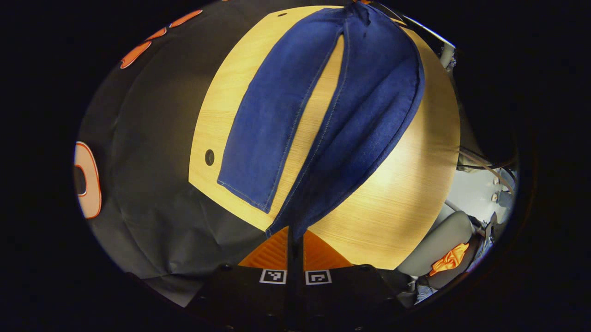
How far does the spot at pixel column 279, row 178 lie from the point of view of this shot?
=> Roughly 10.9 in.
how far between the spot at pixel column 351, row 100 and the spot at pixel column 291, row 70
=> Roughly 6.1 in.
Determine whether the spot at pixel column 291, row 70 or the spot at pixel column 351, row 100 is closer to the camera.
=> The spot at pixel column 351, row 100.
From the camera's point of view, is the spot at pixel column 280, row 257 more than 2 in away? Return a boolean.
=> True
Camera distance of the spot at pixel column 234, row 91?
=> Roughly 12.6 in.
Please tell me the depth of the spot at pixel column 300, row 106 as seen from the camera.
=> Roughly 9.9 in.
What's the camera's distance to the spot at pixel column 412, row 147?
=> Roughly 7.1 in.
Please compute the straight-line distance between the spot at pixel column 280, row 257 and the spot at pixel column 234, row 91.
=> Roughly 16.2 in.
